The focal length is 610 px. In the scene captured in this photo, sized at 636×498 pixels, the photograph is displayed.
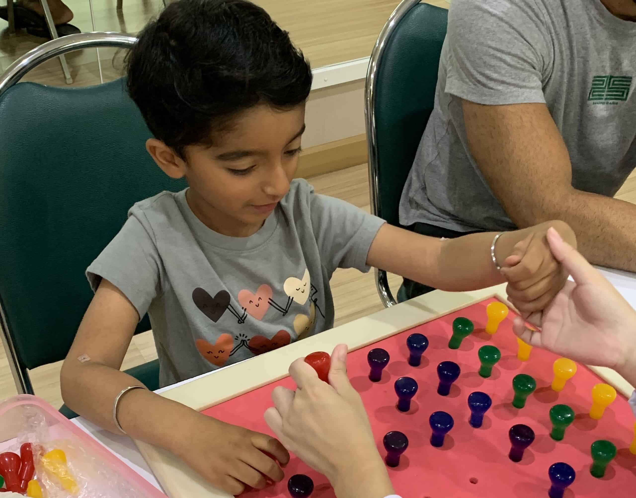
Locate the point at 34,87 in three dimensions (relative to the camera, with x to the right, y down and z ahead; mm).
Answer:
(-446, -255, 955)

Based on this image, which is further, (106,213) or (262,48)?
(106,213)

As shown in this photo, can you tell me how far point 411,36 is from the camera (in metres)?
1.20

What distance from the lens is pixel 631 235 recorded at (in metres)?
0.93

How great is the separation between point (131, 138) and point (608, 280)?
0.77 meters

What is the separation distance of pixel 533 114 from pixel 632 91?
0.80 ft

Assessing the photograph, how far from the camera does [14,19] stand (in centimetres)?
280

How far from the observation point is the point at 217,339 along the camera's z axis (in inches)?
36.9

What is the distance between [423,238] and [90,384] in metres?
0.53

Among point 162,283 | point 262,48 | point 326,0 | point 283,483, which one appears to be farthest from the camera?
point 326,0

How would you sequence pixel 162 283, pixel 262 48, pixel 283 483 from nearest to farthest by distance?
pixel 283 483 → pixel 262 48 → pixel 162 283

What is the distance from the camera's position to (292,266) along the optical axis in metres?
0.98

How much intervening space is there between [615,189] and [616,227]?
0.41 meters

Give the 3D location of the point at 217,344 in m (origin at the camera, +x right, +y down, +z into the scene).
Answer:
(-0.16, 0.15, 0.94)

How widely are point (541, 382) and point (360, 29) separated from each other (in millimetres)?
2645

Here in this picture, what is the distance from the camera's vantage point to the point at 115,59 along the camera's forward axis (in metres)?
1.31

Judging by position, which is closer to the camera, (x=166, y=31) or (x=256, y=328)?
(x=166, y=31)

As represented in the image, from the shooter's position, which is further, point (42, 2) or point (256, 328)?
point (42, 2)

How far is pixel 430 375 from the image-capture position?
78cm

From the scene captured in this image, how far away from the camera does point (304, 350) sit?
800 millimetres

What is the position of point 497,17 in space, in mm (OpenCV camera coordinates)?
(300, -389, 1018)

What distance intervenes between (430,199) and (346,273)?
3.54 ft

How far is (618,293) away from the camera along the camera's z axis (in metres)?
0.73
